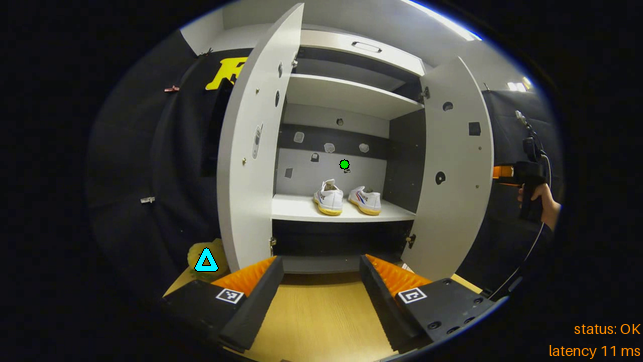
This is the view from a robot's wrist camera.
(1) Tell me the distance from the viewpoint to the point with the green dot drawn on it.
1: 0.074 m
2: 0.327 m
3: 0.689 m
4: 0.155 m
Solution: 3
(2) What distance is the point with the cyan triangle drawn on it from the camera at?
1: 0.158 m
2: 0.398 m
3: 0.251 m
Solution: 2
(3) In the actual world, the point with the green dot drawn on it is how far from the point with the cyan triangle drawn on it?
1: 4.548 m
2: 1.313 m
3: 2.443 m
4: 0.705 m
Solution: 4
